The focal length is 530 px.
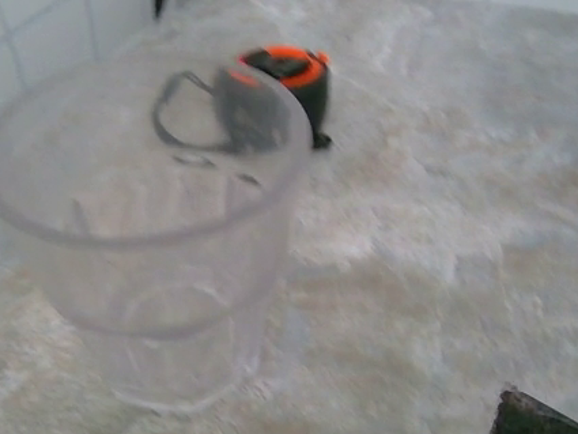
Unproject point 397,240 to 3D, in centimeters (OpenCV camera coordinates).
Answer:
(4.7, 1.0, 23.8)

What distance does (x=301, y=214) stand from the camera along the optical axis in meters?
0.25

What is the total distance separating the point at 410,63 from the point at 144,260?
292 mm

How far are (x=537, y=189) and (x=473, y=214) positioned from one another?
3.9 cm

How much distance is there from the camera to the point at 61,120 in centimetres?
16.0

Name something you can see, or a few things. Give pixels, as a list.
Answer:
- orange-and-black tape measure [283, 76]
- clear cup [143, 226]

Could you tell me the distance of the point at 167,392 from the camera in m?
0.17

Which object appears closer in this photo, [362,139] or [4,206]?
[4,206]

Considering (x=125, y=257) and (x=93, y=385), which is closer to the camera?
(x=125, y=257)

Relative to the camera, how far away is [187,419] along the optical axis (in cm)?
17.0

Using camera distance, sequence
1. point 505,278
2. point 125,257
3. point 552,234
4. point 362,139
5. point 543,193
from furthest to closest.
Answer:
point 362,139 → point 543,193 → point 552,234 → point 505,278 → point 125,257

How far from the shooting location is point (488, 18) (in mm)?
414

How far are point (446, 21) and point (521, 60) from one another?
70 mm

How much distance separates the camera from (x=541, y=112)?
1.045 ft

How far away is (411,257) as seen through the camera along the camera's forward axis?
0.23 metres

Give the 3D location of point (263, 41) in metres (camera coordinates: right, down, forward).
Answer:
(-0.019, -0.122, 0.378)

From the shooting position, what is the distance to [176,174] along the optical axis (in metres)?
0.25
